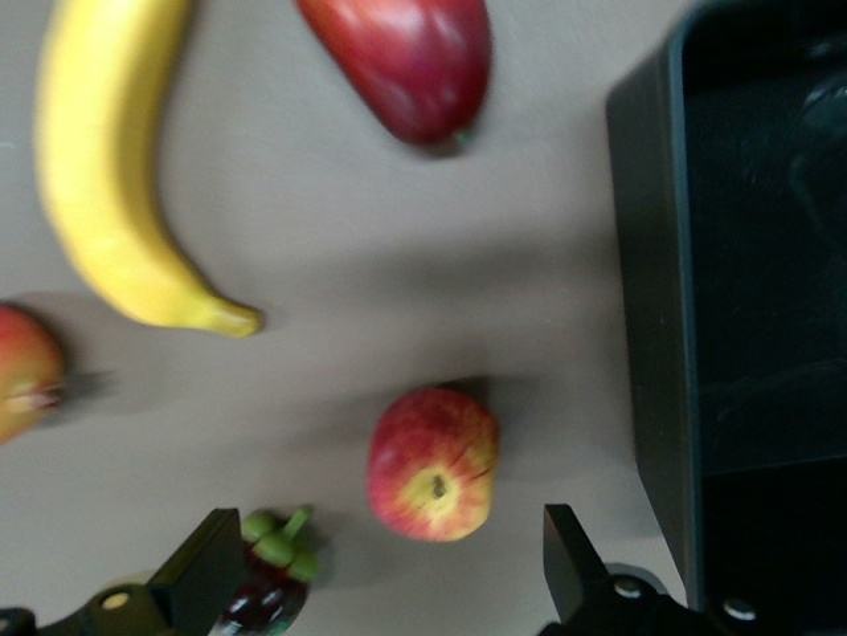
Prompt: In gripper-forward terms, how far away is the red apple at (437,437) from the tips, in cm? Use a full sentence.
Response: Counting only the direction the gripper points, the red apple at (437,437) is ahead of the jaw tips by 7.3 cm.

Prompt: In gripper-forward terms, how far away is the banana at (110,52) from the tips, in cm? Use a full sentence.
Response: Counting only the direction the gripper points, the banana at (110,52) is ahead of the jaw tips by 6.0 cm.

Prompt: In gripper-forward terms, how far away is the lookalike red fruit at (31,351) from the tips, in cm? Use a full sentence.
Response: Counting only the direction the gripper points, the lookalike red fruit at (31,351) is ahead of the jaw tips by 10.1 cm.

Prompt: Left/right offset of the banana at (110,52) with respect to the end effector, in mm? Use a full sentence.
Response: Relative to the jaws, the side-to-side position of the banana at (110,52) is 121 mm to the left.

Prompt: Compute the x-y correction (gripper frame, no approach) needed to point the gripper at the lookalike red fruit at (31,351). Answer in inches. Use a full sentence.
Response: Aligning the claw with the lookalike red fruit at (31,351) in the gripper's own frame takes 7.6 in to the left and 1.5 in up.

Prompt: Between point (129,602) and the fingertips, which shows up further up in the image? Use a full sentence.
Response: In the image, the fingertips appear further up.

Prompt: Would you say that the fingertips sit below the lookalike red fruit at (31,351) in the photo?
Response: Yes.

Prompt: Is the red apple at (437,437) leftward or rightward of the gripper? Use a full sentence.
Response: To center on the red apple at (437,437), the arm must translate right.

